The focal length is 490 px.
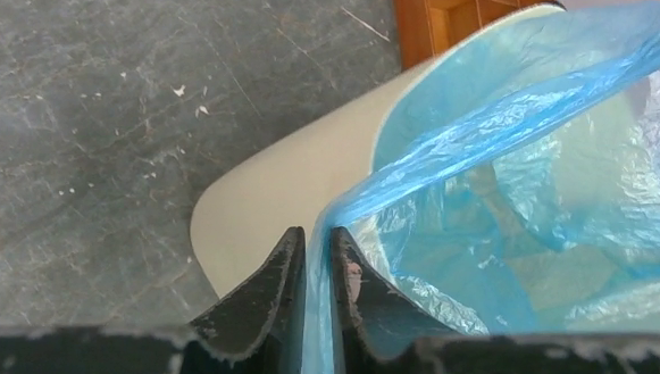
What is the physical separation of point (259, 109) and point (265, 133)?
23 mm

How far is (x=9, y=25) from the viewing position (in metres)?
0.346

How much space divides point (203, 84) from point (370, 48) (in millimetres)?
201

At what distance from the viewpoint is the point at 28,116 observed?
34.7 cm

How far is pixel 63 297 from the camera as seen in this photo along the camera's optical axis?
0.346 m

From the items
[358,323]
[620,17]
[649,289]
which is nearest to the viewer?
[358,323]

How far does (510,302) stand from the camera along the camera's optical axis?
308mm

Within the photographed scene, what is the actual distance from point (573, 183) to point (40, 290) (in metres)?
0.364

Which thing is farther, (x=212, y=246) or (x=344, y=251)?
(x=212, y=246)

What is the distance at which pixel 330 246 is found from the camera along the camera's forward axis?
0.433ft

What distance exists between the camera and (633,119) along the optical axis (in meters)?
0.293

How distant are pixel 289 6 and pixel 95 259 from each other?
0.295m

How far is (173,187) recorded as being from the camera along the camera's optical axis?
39.8 cm

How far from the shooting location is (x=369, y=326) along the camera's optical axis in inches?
2.95

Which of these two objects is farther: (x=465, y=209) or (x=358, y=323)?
(x=465, y=209)

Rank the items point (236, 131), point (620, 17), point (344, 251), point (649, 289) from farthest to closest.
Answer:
point (236, 131) > point (649, 289) > point (620, 17) > point (344, 251)

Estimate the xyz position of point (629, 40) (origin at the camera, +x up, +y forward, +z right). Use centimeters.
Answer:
(6.3, 21.0, 12.9)

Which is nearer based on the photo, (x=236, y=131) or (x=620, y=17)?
(x=620, y=17)

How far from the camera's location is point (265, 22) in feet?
1.525

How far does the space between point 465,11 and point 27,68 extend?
0.467 metres

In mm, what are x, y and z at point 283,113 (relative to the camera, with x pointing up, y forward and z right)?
(70, 464, -44)

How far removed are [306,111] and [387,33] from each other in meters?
0.154

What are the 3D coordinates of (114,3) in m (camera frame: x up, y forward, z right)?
(0.148, 0.389, -0.175)
